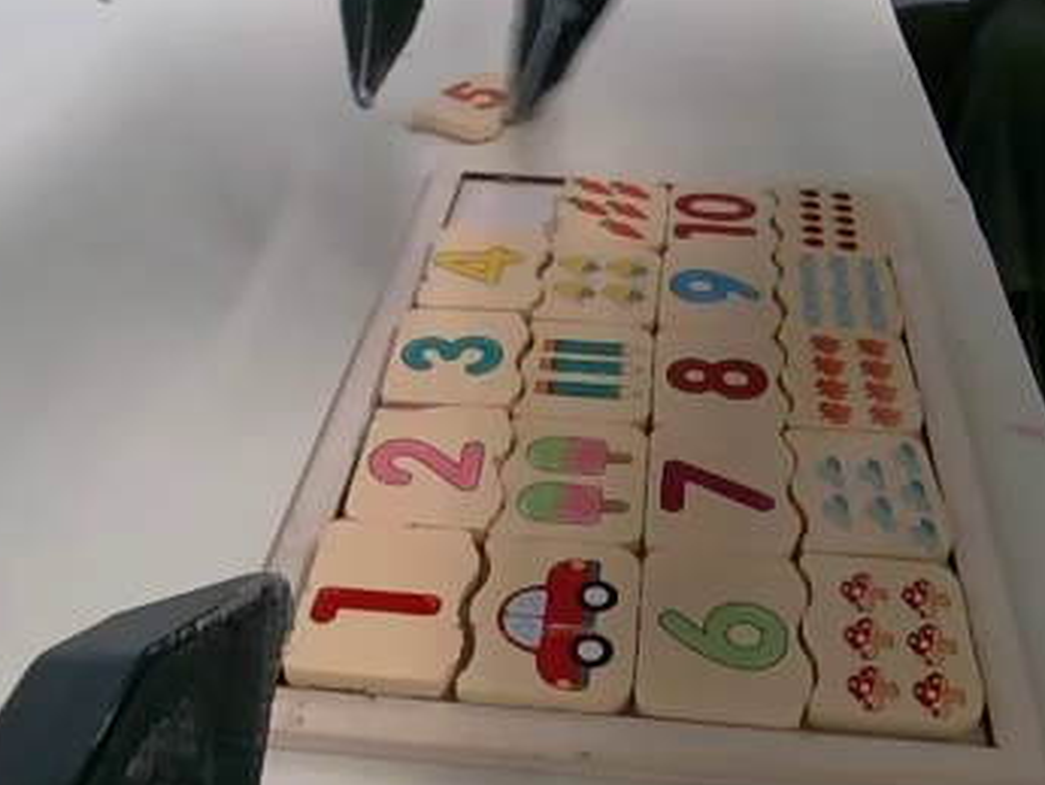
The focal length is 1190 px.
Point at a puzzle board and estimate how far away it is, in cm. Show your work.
Pixel: (637, 516)
Endpoints: (315, 449), (983, 499)
Apparent span = √((983 − 315)² + (499 − 449)²) = 670 px
Actual span ≈ 13.1 cm
Depth = focal length × actual span ÷ apparent span = 1190 × 13.1 ÷ 670 = 23.3 cm
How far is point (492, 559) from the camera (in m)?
0.210
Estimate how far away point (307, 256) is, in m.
0.298
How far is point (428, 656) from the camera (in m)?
0.191
